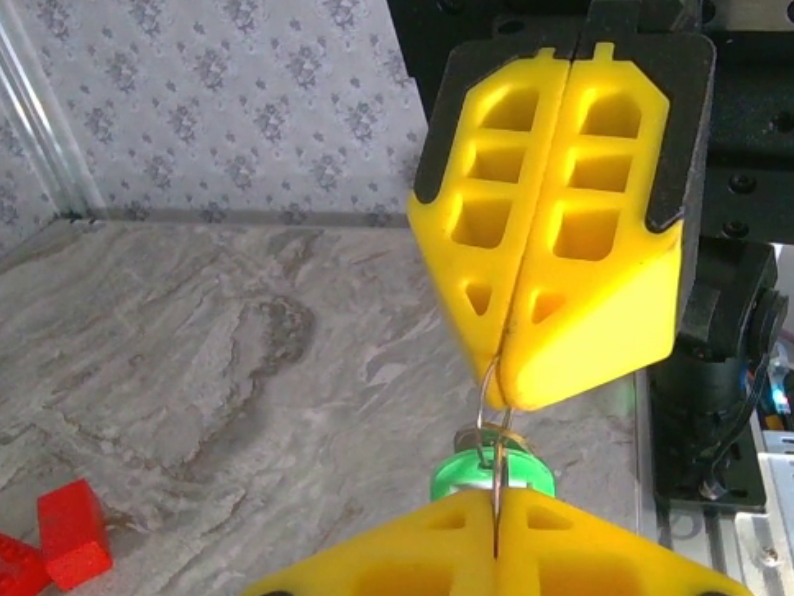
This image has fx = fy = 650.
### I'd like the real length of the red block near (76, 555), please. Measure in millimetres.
63 millimetres

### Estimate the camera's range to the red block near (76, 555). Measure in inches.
15.3 inches

